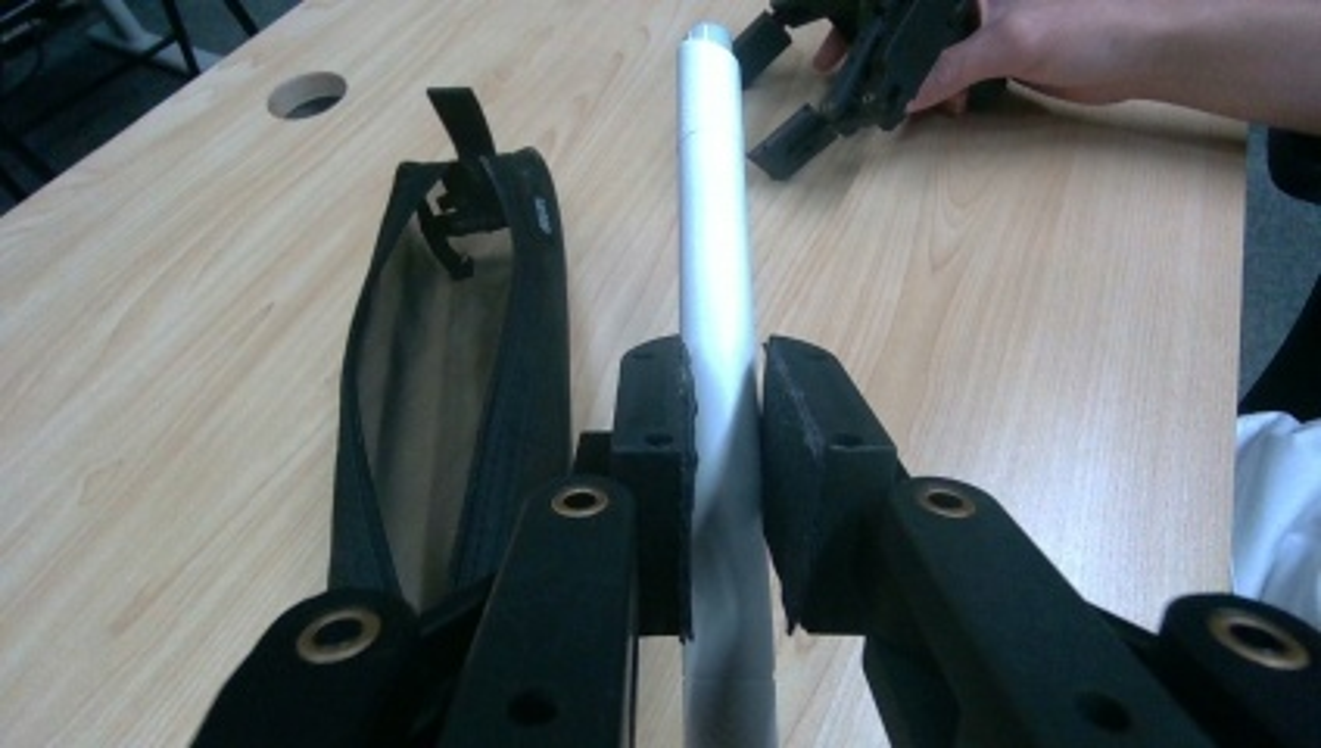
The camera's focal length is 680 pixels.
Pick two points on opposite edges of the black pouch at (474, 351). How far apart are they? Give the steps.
Physical span ≈ 6.9 cm
Endpoints: (346, 344), (564, 357)
Apparent span = √((564 - 346)² + (357 - 344)²) = 218 px
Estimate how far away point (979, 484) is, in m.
0.257
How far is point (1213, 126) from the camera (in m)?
0.364
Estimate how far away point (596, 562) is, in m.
0.065
